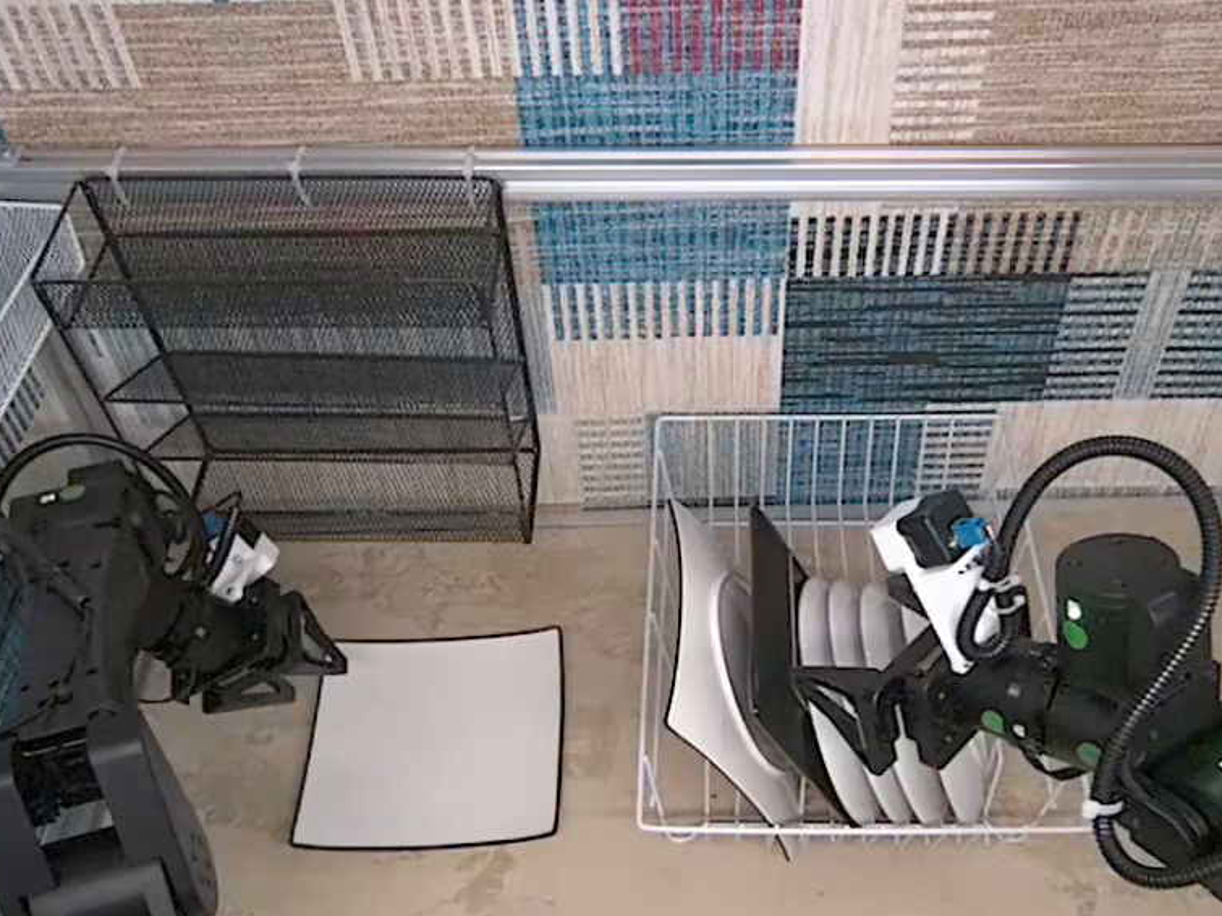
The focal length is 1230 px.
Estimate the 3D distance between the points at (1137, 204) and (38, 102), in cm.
86.9
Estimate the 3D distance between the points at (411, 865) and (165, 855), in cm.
37.2
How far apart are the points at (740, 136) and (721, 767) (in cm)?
49.4
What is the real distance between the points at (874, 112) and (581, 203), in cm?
24.5
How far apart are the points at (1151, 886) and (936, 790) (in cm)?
33.6
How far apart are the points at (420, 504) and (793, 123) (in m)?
0.534
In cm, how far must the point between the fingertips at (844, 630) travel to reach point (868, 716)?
10.4
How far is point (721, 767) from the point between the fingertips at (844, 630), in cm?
15.3
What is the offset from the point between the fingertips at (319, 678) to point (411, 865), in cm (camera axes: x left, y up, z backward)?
-7.3, -15.0, -0.3
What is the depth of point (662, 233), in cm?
103.0
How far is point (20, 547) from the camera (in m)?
0.726
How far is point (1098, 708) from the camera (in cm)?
61.5
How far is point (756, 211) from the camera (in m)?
1.016
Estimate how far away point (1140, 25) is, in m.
0.898
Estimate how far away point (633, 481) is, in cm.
124.8
